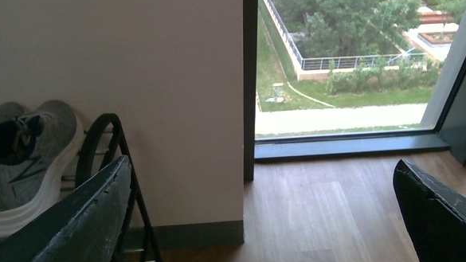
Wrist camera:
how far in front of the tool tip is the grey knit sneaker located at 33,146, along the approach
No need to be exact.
11 in
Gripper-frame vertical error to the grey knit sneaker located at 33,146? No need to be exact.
down 8 in
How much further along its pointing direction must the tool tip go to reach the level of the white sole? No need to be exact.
7 in
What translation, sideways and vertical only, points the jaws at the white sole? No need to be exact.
left 12 in, then down 11 in
